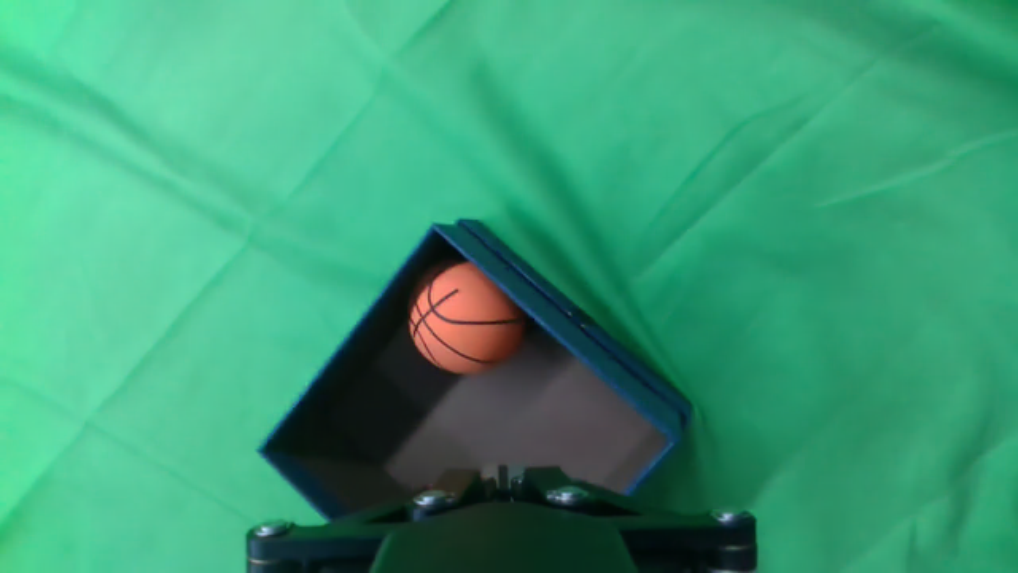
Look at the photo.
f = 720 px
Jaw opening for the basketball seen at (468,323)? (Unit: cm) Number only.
5.2
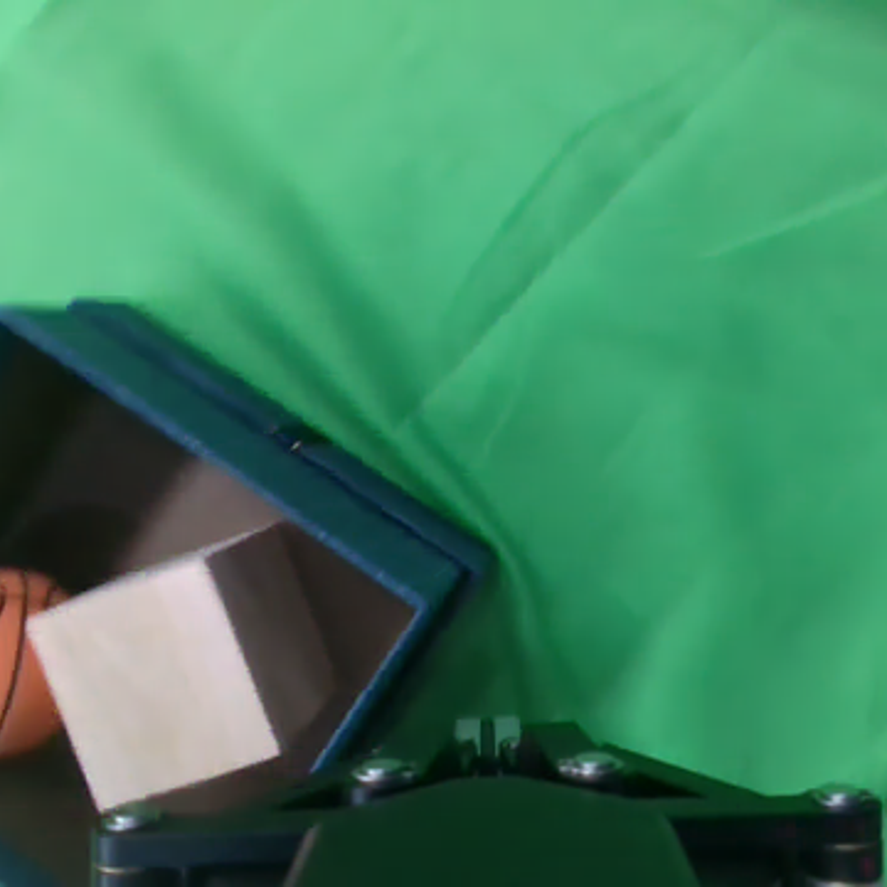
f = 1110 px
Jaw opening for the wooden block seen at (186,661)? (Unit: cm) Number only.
7.9
